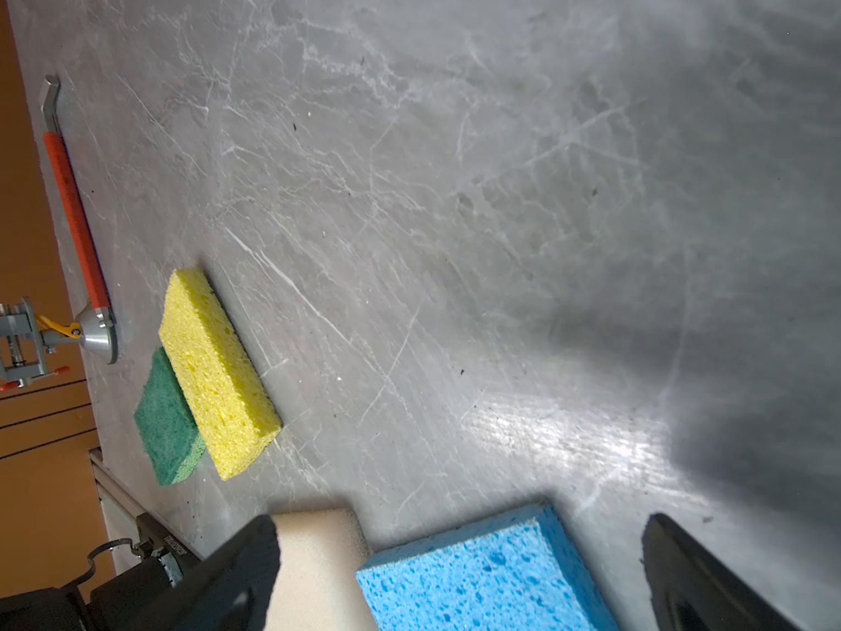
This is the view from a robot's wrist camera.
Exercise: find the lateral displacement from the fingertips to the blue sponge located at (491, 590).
right: 12 mm
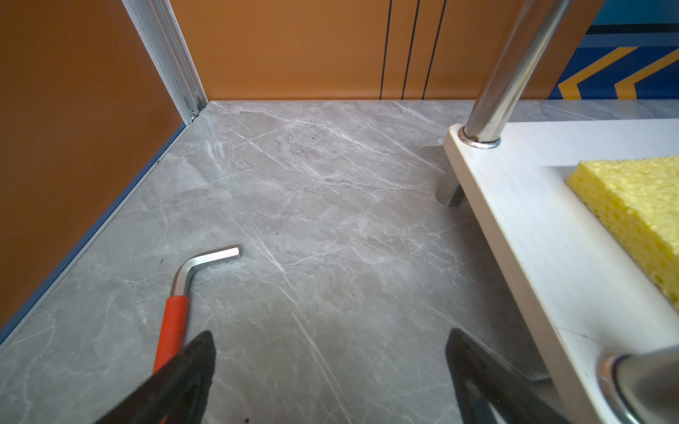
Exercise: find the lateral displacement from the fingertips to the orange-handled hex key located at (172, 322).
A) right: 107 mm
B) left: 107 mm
B)
